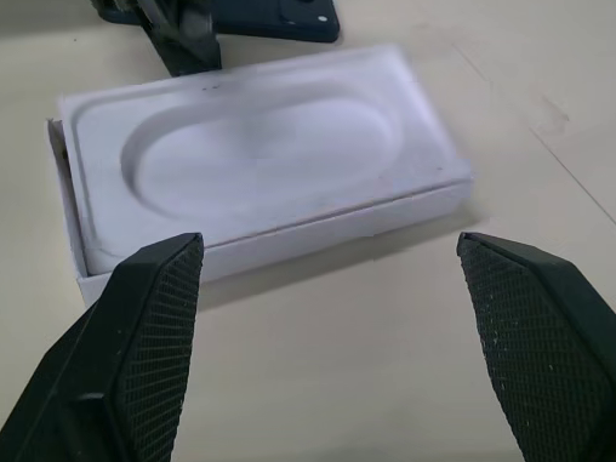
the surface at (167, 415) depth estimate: 7.4 centimeters
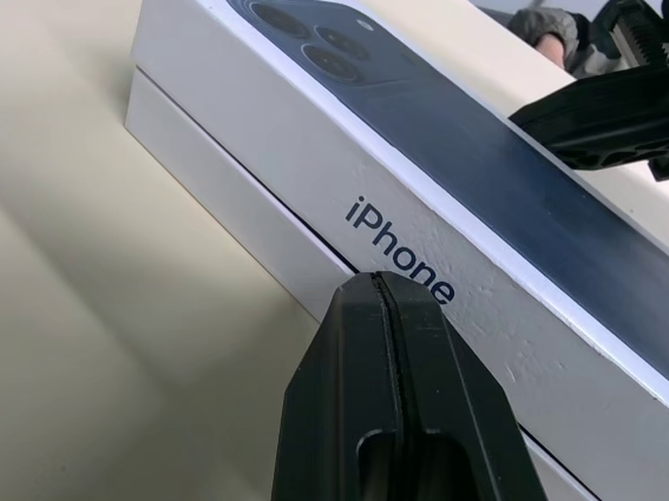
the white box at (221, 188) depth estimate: 11.7 centimeters
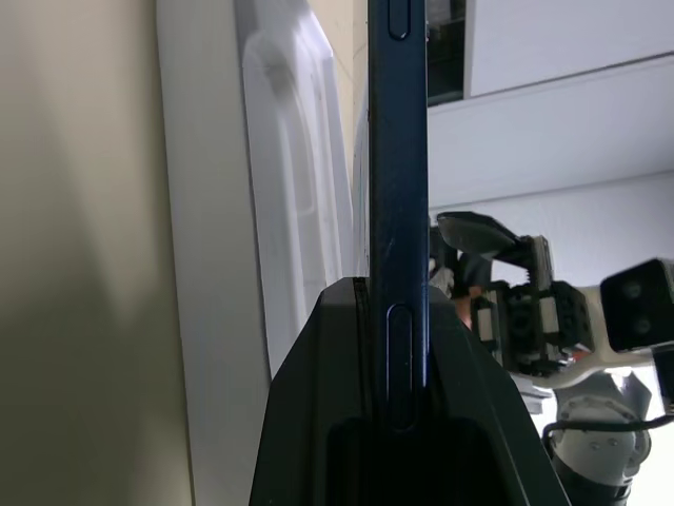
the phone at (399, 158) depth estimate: 6.6 centimeters
